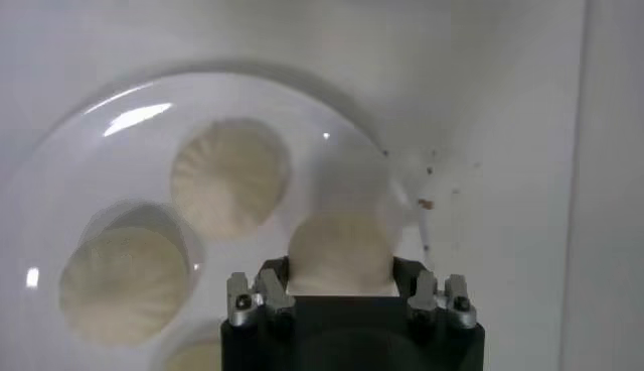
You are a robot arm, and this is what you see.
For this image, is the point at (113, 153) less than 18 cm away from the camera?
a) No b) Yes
a

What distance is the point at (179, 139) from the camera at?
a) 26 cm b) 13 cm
a

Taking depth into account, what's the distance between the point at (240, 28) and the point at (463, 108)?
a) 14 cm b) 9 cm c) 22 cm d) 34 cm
c

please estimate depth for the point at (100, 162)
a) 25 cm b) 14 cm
a

